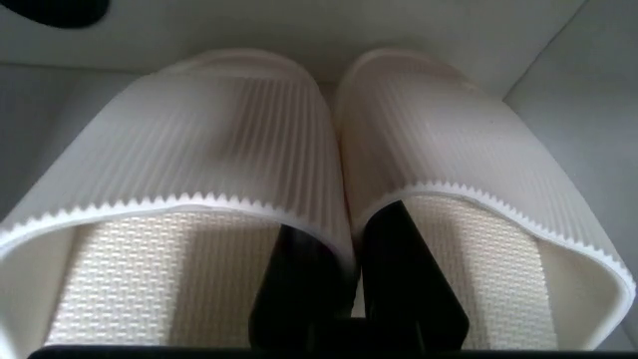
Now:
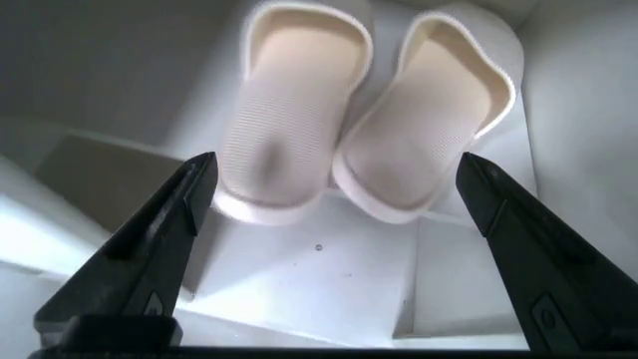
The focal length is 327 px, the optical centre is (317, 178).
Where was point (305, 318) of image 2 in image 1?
out of view
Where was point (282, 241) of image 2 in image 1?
out of view
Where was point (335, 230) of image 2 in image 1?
out of view
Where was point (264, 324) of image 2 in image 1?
out of view
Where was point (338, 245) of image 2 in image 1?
out of view
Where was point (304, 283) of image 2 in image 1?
out of view
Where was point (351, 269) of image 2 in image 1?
out of view
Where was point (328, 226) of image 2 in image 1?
out of view
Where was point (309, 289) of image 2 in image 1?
out of view
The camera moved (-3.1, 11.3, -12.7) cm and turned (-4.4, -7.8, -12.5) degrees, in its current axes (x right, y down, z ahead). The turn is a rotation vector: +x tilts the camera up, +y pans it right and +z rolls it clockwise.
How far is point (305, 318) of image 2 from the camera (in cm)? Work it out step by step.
Match in image 1: out of view, so can't triangulate
Depth by eye: about 37.7 cm
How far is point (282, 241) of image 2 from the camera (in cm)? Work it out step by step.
Match in image 1: out of view, so can't triangulate
Depth by eye: about 41.7 cm
